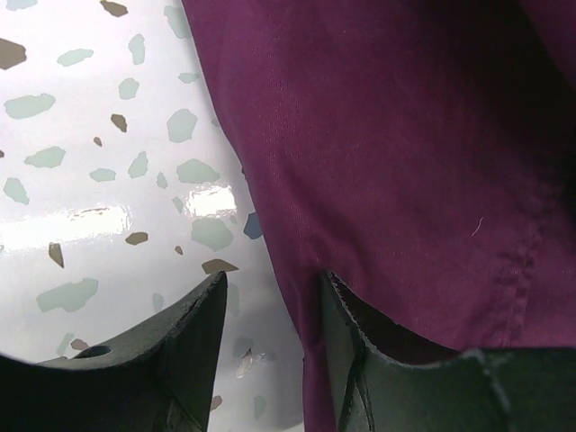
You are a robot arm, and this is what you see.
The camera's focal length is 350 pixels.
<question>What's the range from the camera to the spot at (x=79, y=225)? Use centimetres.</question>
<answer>Maybe 16.6 cm.</answer>
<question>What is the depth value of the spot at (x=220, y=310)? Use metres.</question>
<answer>Its depth is about 0.135 m.</answer>
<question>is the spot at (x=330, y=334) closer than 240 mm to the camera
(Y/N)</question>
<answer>Y.</answer>
